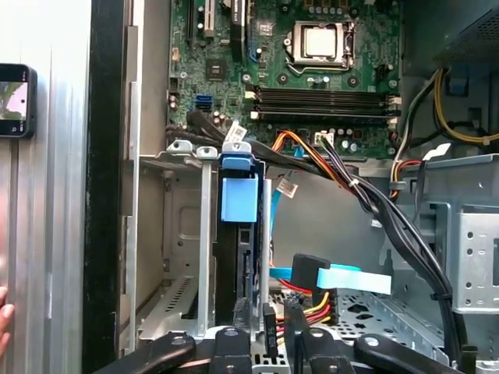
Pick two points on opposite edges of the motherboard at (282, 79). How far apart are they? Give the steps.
Actual span: about 24.2 cm
Edges: (169, 79), (398, 79)
Span in pixels = 398 - 169 = 229 px
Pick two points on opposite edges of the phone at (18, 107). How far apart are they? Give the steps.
Actual span: about 7.8 cm
Edges: (18, 64), (18, 137)
Span in pixels = 137 - 64 = 73 px
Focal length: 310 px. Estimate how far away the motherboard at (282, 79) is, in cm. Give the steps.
Depth = focal length * actual span / span in pixels = 310 * 24.2 / 229 = 32.8 cm
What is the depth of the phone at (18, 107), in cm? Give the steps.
Depth = focal length * actual span / span in pixels = 310 * 7.8 / 73 = 33.1 cm
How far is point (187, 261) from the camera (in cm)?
33.6
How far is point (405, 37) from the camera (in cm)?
33.6
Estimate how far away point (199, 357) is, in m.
0.100
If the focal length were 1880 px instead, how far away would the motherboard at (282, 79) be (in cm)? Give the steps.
Depth = focal length * actual span / span in pixels = 1880 * 24.2 / 229 = 198.7 cm
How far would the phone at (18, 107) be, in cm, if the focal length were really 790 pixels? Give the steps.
Depth = focal length * actual span / span in pixels = 790 * 7.8 / 73 = 84.4 cm
